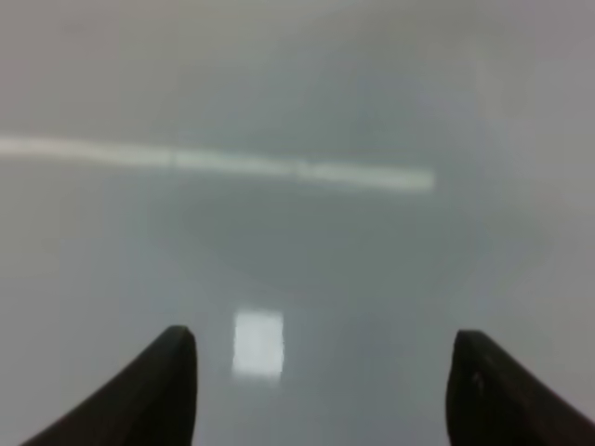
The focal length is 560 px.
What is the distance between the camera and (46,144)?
267mm

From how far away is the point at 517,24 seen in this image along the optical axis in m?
0.274

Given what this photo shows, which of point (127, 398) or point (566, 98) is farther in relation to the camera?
point (566, 98)

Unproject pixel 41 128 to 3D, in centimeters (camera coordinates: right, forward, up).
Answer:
(-12.3, 26.9, 4.6)

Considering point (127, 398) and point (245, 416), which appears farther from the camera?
point (245, 416)

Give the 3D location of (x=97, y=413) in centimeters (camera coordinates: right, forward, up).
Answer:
(-3.1, 8.7, -2.8)

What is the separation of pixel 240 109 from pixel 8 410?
17.4 cm

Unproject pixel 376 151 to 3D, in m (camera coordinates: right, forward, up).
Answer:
(0.034, 0.261, 0.035)

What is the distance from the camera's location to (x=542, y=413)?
0.088m

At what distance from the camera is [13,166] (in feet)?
0.865

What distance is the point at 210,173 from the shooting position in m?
0.260

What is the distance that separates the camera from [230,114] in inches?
10.56

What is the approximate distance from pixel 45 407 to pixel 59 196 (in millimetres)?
95

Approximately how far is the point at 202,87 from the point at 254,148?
4.0 centimetres

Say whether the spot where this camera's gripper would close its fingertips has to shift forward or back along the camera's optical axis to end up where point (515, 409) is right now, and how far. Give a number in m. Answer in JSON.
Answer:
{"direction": "back", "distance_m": 0.034}

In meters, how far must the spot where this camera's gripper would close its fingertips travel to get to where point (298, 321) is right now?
0.129

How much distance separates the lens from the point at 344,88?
10.61 inches

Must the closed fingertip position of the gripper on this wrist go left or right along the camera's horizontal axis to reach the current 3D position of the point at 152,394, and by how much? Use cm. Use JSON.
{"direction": "left", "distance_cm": 2.8}

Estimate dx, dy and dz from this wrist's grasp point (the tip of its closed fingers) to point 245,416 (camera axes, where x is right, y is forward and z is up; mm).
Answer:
(-28, 124, -53)

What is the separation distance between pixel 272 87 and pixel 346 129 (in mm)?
41

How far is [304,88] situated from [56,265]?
0.461ft

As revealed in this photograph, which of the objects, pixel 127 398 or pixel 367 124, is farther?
pixel 367 124

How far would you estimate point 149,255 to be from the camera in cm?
25.5

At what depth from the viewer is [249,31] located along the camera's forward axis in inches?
10.98

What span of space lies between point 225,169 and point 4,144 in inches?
4.14
